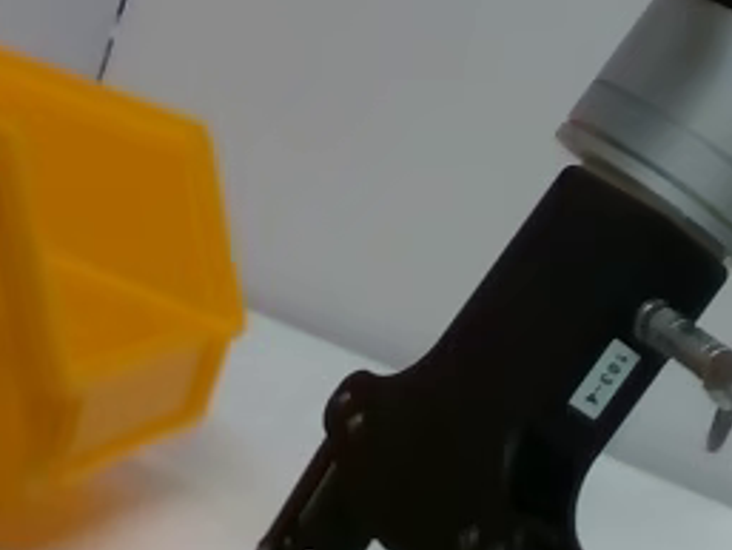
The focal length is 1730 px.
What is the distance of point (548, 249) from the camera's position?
402 millimetres

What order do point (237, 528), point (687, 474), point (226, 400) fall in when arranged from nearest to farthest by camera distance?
point (237, 528), point (226, 400), point (687, 474)

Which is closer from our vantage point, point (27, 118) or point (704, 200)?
point (704, 200)

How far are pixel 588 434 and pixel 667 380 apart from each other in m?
0.474

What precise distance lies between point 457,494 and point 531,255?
5.8cm

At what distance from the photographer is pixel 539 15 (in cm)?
86.4

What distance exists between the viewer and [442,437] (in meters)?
0.397

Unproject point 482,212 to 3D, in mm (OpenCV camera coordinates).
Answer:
(60, -32, 882)

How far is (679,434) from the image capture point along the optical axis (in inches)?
33.77

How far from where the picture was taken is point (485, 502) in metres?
0.389

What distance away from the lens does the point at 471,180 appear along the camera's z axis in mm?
882

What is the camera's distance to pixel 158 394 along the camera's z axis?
0.544 metres

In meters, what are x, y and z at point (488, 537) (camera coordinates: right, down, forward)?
(0.027, 0.058, 0.386)

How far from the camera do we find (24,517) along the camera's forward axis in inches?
20.82

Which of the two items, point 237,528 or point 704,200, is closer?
point 704,200

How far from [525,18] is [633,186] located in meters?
0.485

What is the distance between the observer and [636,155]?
0.393m

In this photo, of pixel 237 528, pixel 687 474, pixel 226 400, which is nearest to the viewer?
pixel 237 528

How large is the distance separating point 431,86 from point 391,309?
11.7 cm

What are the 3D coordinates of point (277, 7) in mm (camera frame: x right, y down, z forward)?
(-46, -141, 905)

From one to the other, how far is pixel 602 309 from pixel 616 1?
483 mm

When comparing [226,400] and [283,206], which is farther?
[283,206]

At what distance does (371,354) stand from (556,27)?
19.5 centimetres
